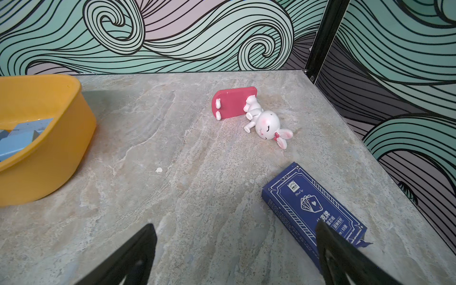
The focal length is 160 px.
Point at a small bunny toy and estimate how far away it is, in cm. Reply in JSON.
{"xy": [265, 121], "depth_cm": 24.3}
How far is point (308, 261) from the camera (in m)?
0.159
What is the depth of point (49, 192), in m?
0.178
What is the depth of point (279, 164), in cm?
23.2
